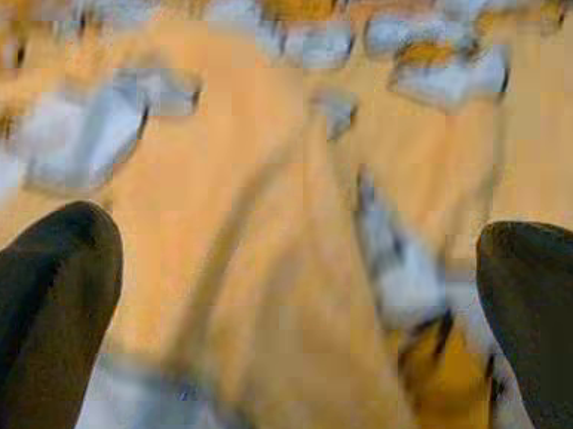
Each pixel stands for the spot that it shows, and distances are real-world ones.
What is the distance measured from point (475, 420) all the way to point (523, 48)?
0.427m

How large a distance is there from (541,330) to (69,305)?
0.067 metres

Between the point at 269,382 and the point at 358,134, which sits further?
the point at 358,134

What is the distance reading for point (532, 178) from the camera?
448 mm

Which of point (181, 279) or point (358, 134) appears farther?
point (358, 134)

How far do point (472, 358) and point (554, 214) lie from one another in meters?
0.140

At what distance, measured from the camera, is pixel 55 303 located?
73mm

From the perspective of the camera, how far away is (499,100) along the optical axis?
0.532 m

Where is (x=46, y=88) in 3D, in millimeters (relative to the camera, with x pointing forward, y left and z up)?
(525, 216, 113)

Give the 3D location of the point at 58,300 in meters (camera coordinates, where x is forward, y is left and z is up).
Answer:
(0.074, 0.029, -0.011)

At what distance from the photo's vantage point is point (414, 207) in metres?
0.414

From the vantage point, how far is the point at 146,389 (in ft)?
1.047

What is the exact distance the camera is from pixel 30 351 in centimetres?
6.6

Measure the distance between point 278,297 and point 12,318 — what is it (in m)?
0.274

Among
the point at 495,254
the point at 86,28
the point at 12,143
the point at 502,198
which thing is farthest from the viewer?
the point at 86,28

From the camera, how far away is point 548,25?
68.6cm

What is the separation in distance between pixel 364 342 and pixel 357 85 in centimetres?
29.2

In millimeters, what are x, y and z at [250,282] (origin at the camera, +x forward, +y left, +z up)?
(338, 21, -38)

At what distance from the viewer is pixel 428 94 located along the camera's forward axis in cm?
54.1

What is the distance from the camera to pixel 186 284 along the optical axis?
336 mm

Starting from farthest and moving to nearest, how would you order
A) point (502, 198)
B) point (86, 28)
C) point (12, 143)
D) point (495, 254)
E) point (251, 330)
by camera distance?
1. point (86, 28)
2. point (12, 143)
3. point (502, 198)
4. point (251, 330)
5. point (495, 254)

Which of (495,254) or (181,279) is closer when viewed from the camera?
(495,254)

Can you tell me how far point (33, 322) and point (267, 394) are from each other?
285 millimetres
